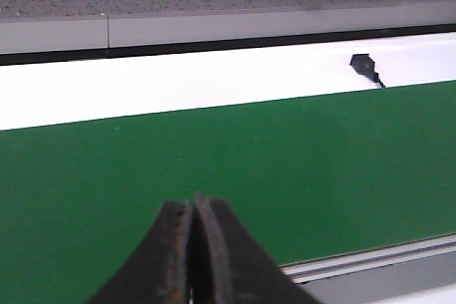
1. Is the belt at [70, 190] sitting left or right of the fingertips?
left
2. gripper pushed 0.44 meters where it points... still short of the belt at [70, 190]? Return a boolean.
false
